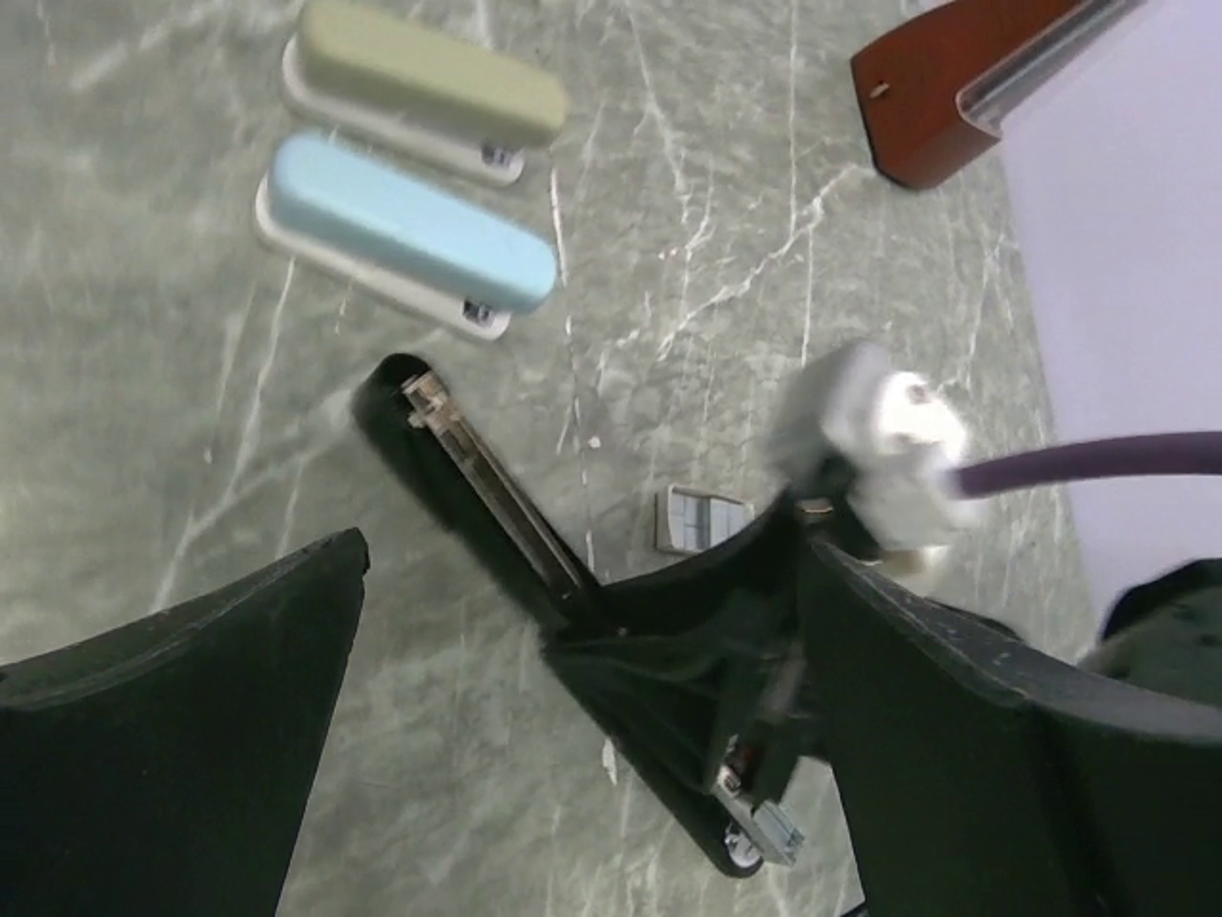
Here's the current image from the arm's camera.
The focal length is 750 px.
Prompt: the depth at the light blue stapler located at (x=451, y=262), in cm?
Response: 26.8 cm

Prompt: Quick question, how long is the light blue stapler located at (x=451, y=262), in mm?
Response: 101 mm

